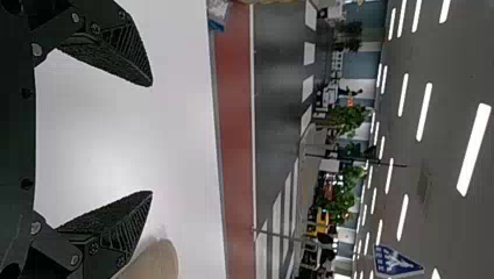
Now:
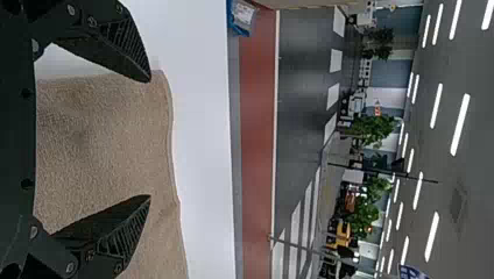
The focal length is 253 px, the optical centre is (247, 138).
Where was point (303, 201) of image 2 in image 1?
[283, 192]
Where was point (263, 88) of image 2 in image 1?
[240, 83]
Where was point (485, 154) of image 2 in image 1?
[446, 138]
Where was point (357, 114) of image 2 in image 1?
[331, 105]
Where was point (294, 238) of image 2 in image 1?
[276, 229]
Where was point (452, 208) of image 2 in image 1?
[419, 190]
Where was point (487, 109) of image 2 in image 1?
[446, 97]
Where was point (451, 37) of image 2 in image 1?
[414, 30]
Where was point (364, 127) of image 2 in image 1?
[338, 117]
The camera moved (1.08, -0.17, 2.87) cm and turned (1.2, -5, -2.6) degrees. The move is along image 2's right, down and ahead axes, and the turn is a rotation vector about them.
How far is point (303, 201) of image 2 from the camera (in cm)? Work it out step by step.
In image 1: (283, 192)
Lens distortion: small
Without the rotation = (283, 192) rotated by (-1.2, 5, 2.6) degrees = (303, 201)
Shift in x = 303 - 303 = 0 px, too small to triangulate
Depth by eye ≈ 518.3 cm
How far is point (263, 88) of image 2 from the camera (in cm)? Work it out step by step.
In image 1: (240, 83)
Lens distortion: small
Without the rotation = (240, 83) rotated by (-1.2, 5, 2.6) degrees = (264, 89)
Shift in x = 264 - 263 = 1 px, too small to triangulate
Depth by eye ≈ 273.3 cm
